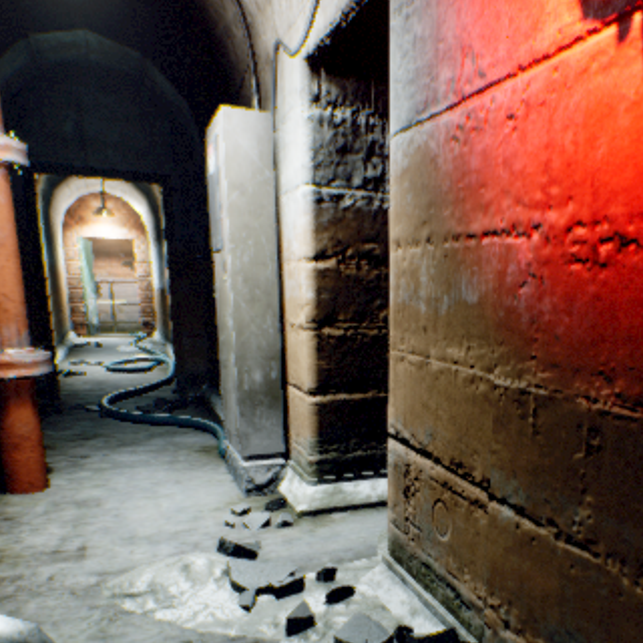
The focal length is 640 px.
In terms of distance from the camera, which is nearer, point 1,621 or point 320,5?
point 1,621

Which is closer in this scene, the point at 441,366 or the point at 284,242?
the point at 441,366

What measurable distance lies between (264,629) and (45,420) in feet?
14.3

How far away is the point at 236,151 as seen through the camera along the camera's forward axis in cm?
357

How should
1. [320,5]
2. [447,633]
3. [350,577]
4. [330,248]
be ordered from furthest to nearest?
[330,248] → [320,5] → [350,577] → [447,633]

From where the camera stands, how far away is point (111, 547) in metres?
2.93

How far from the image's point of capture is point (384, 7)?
258cm

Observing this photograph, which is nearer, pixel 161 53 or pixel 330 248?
pixel 330 248

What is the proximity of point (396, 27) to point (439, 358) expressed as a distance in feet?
3.36

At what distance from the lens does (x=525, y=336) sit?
143 centimetres

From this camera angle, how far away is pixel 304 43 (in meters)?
3.06

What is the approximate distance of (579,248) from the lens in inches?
49.5

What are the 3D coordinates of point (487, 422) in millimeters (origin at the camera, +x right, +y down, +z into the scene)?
(426, 260, 1594)

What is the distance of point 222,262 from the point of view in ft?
12.4

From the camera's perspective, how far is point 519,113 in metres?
1.48

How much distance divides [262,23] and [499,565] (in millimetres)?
3096

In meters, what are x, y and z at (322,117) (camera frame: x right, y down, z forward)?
(0.04, -0.91, 3.28)

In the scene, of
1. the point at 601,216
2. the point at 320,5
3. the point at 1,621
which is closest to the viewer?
the point at 601,216

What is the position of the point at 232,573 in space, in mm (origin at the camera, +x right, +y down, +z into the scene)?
(-329, 934, 2343)

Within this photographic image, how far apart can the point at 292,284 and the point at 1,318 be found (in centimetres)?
150

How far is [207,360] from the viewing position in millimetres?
7201

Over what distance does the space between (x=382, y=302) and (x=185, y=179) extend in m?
4.32

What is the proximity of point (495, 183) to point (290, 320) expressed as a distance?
2135 mm
